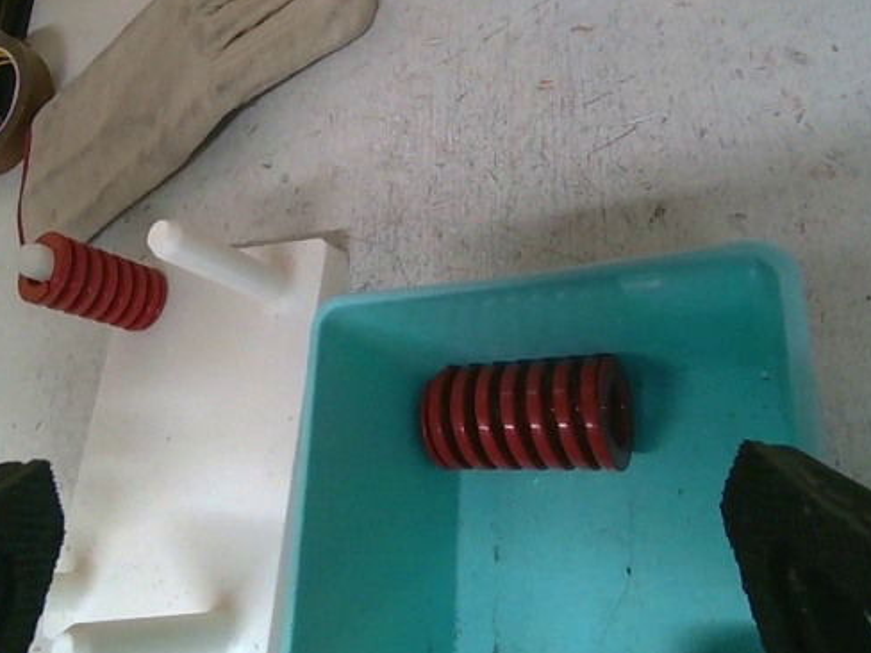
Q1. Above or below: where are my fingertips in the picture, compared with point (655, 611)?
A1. above

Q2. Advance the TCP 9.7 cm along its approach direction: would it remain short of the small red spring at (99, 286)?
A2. yes

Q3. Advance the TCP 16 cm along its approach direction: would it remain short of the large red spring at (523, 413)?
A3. no

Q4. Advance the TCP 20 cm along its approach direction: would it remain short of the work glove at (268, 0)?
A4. yes

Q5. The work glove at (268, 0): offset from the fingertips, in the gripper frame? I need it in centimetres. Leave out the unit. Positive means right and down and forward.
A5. (-5.5, -3.0, 27.3)

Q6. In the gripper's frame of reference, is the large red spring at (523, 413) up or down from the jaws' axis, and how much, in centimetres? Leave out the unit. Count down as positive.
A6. 4.8

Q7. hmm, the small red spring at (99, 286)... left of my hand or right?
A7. left

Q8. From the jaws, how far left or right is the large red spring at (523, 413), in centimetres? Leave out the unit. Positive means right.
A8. 3.7

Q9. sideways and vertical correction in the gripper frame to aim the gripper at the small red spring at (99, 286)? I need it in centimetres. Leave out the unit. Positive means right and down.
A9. (-11.3, 6.4)

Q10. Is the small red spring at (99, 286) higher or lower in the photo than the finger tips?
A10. higher

